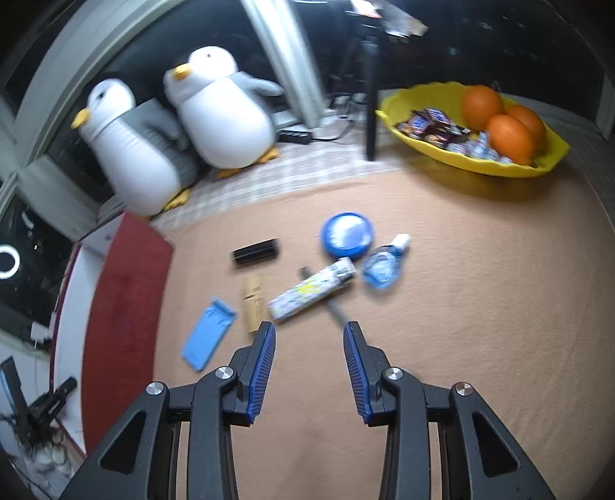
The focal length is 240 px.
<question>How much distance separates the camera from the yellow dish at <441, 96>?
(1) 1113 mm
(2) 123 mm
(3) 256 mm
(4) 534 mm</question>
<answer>3</answer>
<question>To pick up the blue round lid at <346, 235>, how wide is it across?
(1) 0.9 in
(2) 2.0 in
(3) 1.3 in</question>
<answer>2</answer>
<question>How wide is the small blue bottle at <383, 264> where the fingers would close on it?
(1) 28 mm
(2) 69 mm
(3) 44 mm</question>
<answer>1</answer>
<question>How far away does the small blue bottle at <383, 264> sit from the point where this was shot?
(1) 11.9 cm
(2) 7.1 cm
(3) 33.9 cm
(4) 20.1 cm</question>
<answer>4</answer>
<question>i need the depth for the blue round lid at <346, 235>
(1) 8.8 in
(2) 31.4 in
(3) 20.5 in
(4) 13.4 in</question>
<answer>1</answer>
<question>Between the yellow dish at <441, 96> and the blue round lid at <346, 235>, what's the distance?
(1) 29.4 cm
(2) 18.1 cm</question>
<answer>1</answer>
